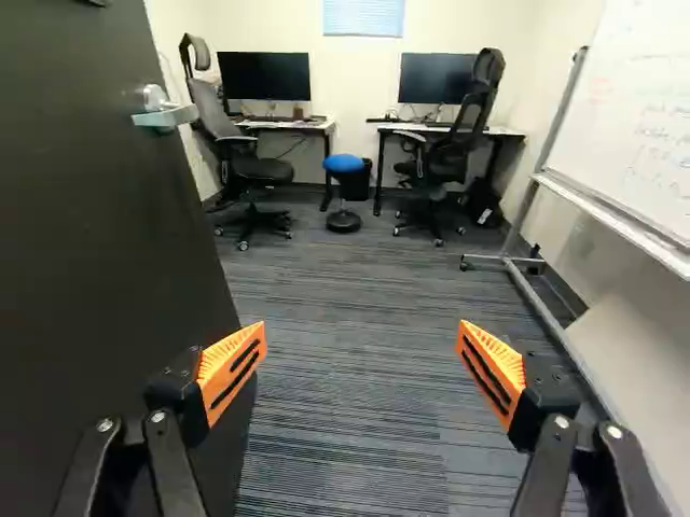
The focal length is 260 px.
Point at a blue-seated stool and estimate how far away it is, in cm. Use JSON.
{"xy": [356, 167], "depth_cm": 194.4}
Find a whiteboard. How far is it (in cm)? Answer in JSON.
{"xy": [621, 148], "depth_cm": 93.7}
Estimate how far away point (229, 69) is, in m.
2.31
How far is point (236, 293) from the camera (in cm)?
156.1
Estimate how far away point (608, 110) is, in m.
1.00
